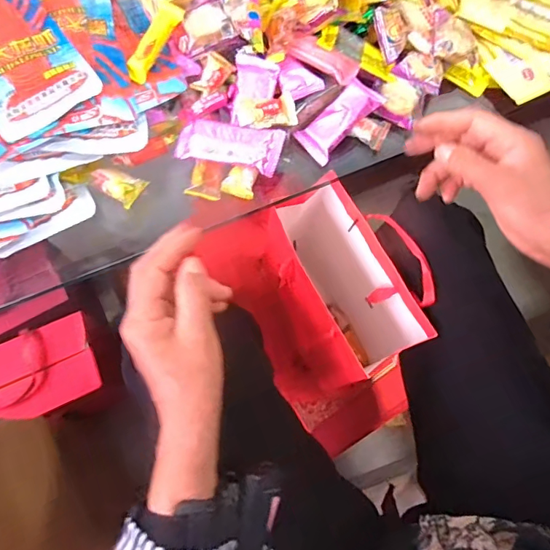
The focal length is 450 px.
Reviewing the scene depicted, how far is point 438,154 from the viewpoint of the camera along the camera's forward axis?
354 mm

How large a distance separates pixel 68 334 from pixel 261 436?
0.388m

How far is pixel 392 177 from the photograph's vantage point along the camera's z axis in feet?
1.726

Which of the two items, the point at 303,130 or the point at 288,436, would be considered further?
the point at 288,436

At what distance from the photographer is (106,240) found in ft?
2.860

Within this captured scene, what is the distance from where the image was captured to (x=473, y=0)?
46.9 cm

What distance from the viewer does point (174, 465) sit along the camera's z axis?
321 millimetres

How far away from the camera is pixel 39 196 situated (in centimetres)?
40.9

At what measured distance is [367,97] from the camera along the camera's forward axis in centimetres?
41.6

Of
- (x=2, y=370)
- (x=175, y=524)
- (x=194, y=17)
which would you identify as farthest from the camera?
(x=2, y=370)

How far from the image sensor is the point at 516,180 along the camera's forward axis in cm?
31.6

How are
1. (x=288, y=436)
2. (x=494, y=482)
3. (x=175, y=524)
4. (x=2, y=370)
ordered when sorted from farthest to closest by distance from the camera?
1. (x=2, y=370)
2. (x=288, y=436)
3. (x=494, y=482)
4. (x=175, y=524)

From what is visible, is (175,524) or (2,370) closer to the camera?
(175,524)

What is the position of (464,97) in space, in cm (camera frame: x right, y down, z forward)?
(21.1, -20.1, 47.7)

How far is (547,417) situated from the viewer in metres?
0.425

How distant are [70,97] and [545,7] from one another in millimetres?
507

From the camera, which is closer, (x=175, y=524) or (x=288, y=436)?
(x=175, y=524)

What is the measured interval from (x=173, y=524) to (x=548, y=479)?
1.057ft

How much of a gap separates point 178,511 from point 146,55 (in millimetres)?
383

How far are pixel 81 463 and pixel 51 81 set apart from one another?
545 millimetres

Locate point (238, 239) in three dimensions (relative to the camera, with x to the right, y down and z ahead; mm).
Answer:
(-55, -62, 677)

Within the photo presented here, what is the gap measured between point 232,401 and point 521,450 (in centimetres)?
28.2

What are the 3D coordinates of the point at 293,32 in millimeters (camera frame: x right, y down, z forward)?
(18, -243, 414)
